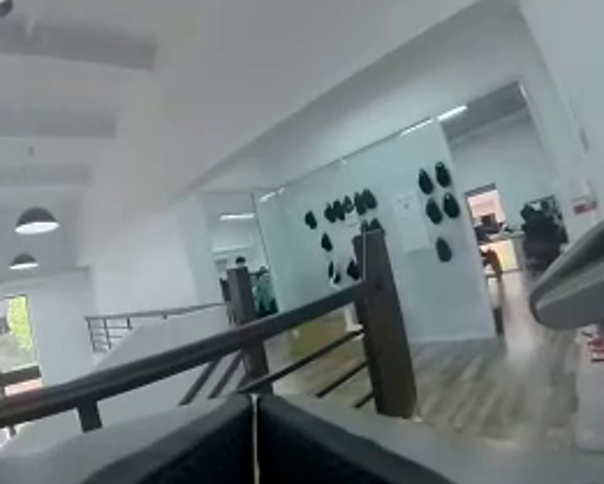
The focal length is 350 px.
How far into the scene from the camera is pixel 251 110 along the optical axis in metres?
2.555

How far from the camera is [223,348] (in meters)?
1.176

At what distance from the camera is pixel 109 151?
14.577 feet

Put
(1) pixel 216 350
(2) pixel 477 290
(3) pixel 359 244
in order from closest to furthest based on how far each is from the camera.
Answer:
(1) pixel 216 350 → (3) pixel 359 244 → (2) pixel 477 290

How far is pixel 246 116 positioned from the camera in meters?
2.597

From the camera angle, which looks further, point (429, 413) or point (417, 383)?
point (417, 383)

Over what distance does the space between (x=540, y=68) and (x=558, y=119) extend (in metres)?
0.490

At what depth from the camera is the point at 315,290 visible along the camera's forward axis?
4829 mm

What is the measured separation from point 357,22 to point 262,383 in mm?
1990

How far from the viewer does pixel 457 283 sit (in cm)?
358.9

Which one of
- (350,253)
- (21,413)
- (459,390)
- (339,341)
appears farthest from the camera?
(350,253)

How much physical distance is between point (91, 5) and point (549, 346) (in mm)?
4931

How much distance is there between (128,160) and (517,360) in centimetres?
469.6

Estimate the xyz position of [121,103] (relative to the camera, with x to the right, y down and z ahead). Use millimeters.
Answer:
(-2286, -1798, 3908)

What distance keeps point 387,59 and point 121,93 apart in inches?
132.46

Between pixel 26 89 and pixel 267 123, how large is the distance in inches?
113.17

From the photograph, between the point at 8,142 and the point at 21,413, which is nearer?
the point at 21,413

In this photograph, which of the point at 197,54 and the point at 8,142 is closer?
the point at 197,54

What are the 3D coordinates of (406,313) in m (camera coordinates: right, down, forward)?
(1.214, 0.832, 4.028)

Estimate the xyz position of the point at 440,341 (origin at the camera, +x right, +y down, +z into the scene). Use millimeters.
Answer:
(1528, 1085, 3723)

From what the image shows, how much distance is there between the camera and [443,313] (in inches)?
146.43

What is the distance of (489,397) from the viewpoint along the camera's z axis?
223.0 centimetres

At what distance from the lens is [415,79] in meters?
2.473
